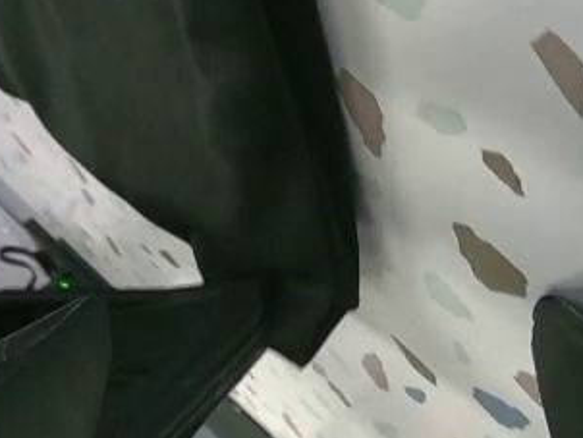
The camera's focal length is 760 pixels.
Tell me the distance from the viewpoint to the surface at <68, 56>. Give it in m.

Roughly 0.238 m

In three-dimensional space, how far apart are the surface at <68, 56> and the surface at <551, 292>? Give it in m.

Roughly 0.165 m

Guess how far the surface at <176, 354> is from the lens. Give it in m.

Roughly 0.192 m

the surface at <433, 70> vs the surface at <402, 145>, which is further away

The surface at <402, 145>

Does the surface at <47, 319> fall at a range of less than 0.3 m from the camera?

Yes

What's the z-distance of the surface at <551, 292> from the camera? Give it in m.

Roughly 0.144 m

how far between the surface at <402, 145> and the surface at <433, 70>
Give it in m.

Roughly 0.025 m

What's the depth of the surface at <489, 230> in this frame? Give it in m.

Roughly 0.147 m

